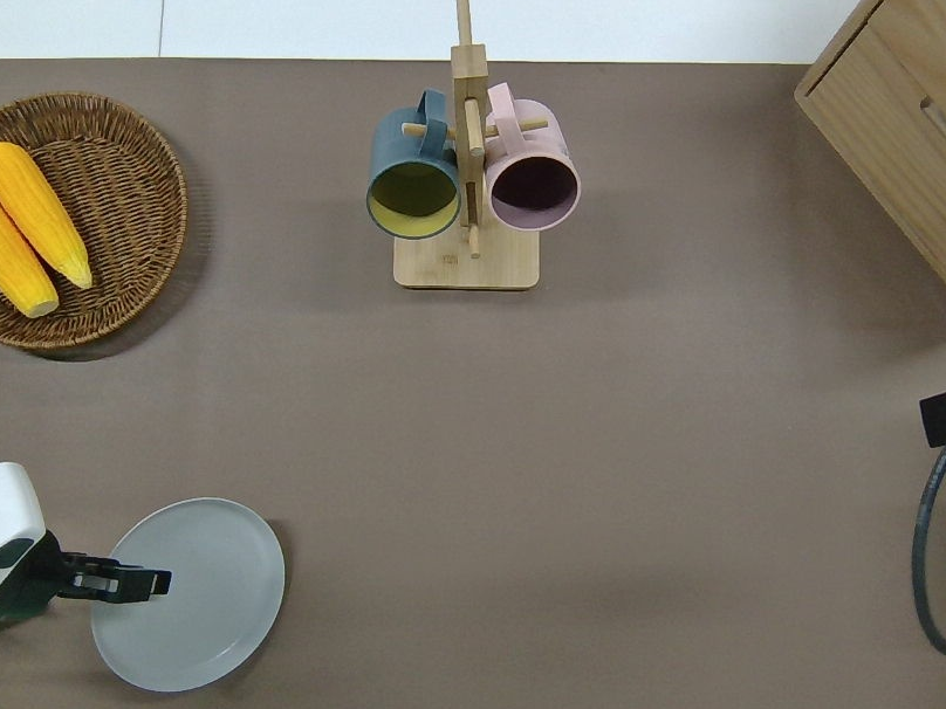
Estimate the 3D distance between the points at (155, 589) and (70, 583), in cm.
8.8
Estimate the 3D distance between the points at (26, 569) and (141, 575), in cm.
9.1
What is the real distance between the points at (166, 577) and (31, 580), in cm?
13.5
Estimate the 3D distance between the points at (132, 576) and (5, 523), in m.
0.13
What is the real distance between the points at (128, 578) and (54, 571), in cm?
5.5
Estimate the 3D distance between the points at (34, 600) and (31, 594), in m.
0.008
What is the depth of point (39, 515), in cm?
57.9
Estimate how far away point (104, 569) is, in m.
0.75
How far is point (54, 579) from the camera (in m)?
0.64
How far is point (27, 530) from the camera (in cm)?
56.6
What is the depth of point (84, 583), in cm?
65.4
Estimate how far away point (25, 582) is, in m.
0.61
